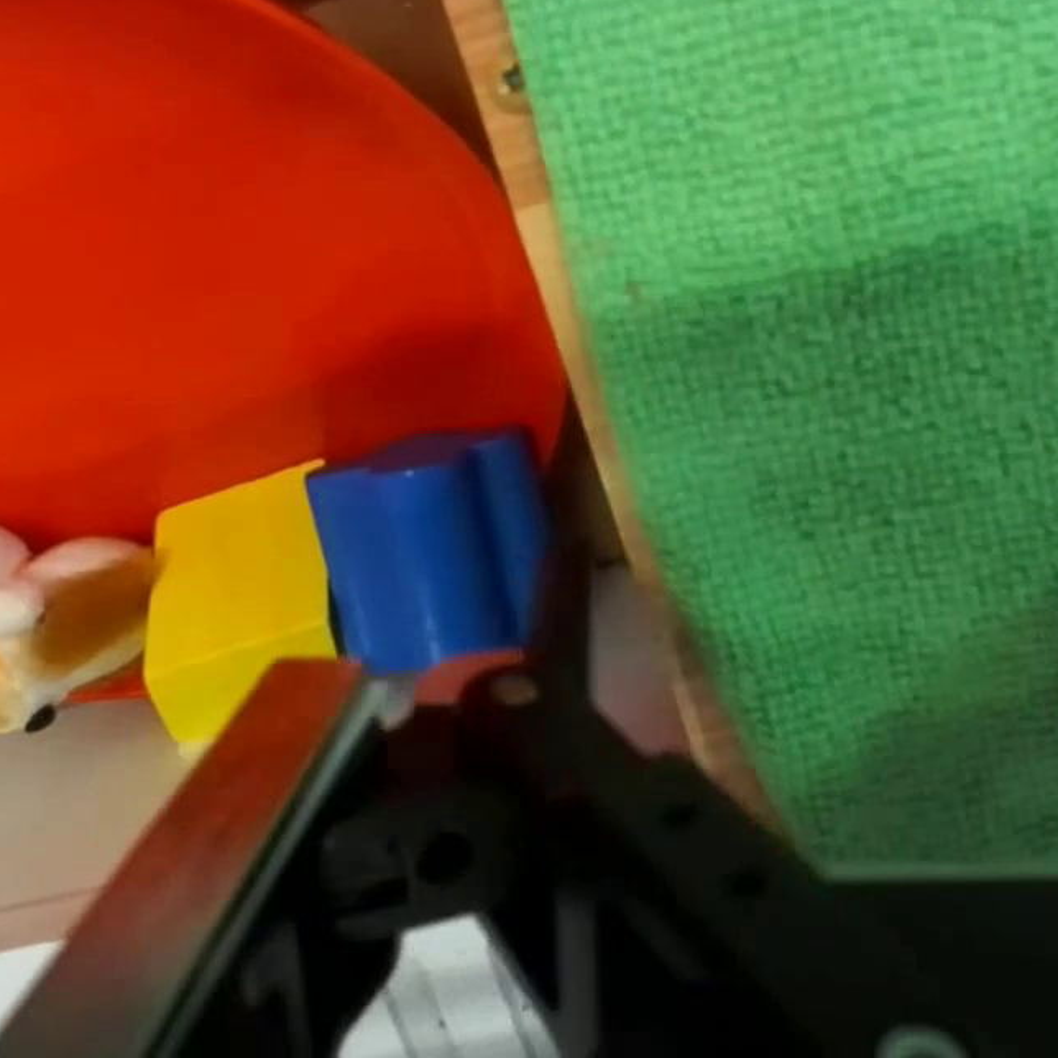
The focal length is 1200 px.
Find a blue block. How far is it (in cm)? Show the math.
Pixel: (427, 510)
Edge pixels: (328, 573), (548, 526)
Span in pixels = √((548 − 328)² + (573 − 526)²) = 225 px
Real span ≈ 4.4 cm
Depth = focal length × real span / span in pixels = 1200 × 4.4 / 225 = 23.5 cm
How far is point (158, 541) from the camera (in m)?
0.258
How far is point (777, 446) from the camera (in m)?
0.155
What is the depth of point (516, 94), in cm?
14.7
